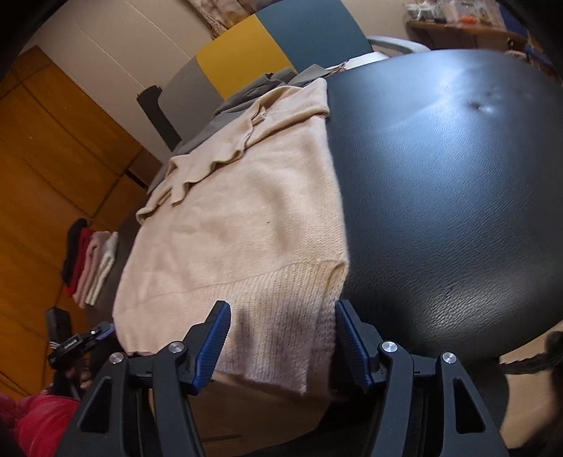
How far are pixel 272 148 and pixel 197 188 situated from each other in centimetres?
15.0

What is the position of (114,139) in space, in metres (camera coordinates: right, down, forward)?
(-1.227, -0.793, 1.106)

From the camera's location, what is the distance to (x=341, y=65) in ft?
1.914

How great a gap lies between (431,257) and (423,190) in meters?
0.057

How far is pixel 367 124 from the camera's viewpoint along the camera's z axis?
0.216 m

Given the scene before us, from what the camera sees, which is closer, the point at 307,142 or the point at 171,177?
the point at 307,142

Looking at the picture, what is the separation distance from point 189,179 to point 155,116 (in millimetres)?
1151

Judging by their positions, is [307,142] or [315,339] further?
[307,142]

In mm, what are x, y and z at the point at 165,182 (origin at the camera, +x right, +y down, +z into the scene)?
(-308, -169, 504)

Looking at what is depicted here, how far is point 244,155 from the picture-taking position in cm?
30.7

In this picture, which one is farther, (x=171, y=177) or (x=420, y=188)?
(x=171, y=177)

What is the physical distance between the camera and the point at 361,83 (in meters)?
0.287

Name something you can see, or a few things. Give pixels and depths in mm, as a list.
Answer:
- desk [450,183]: 124 mm

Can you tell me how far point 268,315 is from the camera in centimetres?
13.1

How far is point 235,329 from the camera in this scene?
5.63 inches

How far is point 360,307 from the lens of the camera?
124 millimetres

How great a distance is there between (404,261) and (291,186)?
4.63 inches

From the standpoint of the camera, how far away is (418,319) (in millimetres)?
99
